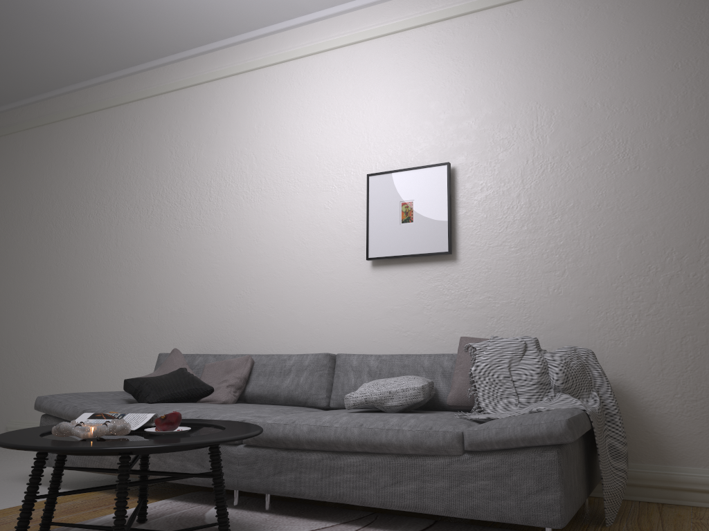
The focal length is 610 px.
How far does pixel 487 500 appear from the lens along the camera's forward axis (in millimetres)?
2326

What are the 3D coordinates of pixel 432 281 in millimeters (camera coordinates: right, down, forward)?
(331, 92, 3801)

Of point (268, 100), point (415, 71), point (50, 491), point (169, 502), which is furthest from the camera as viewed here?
point (268, 100)

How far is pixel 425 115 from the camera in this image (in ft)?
13.1

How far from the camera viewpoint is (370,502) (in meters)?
2.55

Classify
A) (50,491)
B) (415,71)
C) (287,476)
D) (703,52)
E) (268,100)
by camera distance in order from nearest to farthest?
(50,491)
(287,476)
(703,52)
(415,71)
(268,100)

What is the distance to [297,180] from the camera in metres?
4.38

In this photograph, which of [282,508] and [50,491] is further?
[282,508]

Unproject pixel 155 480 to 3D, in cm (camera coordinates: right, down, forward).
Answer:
(-86, 82, 236)

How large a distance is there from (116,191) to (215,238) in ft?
4.03

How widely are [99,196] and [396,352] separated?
10.3ft

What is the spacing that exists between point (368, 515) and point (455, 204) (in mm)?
1902

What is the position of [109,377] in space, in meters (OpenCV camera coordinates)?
(-2.18, 0.90, 4.96)

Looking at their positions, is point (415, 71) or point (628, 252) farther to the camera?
point (415, 71)

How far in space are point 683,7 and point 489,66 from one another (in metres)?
1.09

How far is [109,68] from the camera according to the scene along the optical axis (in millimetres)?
5314

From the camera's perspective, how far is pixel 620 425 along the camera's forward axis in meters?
2.91

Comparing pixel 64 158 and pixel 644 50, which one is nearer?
pixel 644 50

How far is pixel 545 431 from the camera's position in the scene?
2.25 meters

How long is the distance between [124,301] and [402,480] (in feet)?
11.1

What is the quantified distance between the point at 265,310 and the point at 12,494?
1.82m

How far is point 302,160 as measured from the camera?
4.38m

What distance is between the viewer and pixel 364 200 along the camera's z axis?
162 inches
